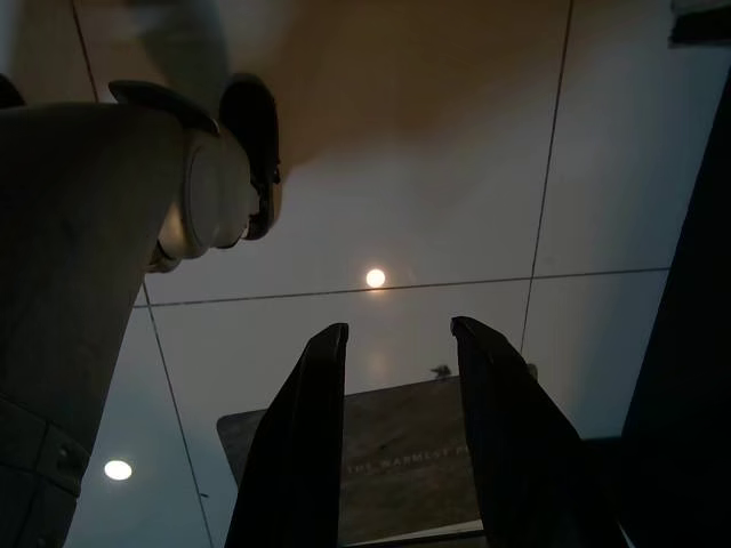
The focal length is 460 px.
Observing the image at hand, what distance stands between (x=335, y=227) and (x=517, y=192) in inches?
9.37

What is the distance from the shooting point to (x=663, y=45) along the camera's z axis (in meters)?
0.525

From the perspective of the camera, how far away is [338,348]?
0.091 metres

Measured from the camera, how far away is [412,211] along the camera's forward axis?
0.593 metres

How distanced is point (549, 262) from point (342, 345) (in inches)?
23.67

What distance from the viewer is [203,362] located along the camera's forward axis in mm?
659

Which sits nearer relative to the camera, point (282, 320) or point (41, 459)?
point (41, 459)

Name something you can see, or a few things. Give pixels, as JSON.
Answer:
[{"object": "tiled floor", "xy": [457, 170]}]

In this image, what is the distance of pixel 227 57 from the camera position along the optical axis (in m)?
0.495

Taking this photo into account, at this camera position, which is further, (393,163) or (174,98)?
(393,163)

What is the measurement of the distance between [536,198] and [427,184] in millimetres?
145

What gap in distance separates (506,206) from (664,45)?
0.803 feet

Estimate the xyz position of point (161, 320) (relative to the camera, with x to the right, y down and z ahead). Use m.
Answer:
(-0.276, 0.071, 0.629)

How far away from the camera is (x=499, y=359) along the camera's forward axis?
0.281ft

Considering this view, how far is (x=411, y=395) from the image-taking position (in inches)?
28.11

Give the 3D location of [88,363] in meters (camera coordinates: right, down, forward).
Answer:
(-0.072, 0.025, 0.121)

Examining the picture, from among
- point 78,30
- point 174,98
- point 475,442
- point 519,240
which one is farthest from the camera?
point 519,240

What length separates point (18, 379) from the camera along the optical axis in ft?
0.316
